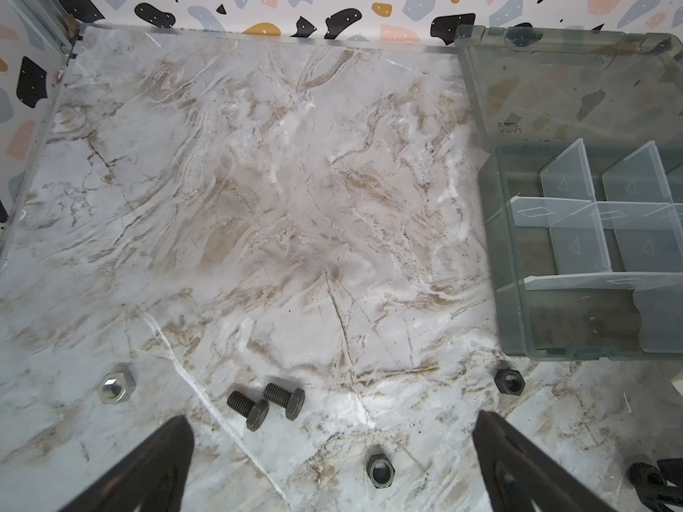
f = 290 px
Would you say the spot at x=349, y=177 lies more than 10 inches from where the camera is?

yes

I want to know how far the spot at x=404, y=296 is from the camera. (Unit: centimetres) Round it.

29 centimetres

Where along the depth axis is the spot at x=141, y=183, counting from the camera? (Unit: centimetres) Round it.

31 centimetres

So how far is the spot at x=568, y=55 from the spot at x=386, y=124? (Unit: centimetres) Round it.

27 centimetres

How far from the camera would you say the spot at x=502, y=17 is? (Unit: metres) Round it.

0.39 metres

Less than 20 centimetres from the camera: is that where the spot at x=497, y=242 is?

no

